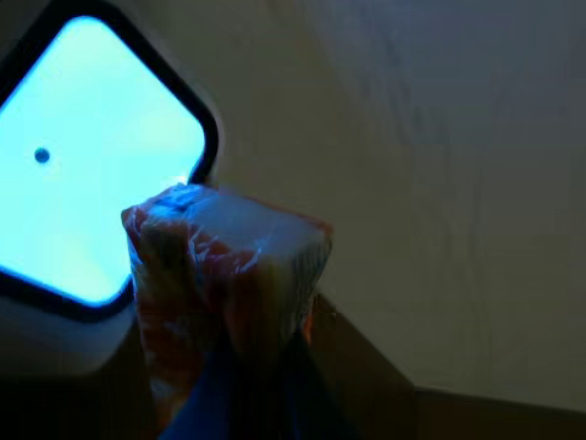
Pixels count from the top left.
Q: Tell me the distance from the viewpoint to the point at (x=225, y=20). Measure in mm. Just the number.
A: 164
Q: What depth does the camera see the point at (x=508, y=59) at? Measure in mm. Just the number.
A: 166
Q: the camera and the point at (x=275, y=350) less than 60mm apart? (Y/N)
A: N.
